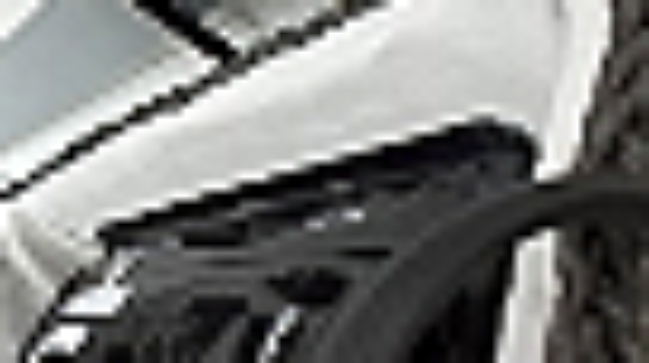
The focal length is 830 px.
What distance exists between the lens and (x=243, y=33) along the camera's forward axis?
92.3 cm

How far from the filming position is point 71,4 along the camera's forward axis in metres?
0.936

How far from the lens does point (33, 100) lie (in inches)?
45.95

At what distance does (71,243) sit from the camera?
394 millimetres

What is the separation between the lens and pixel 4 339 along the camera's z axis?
0.392m

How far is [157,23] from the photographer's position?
0.902 meters

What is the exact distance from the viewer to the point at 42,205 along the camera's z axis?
1.274ft

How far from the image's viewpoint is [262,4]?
86.7 cm
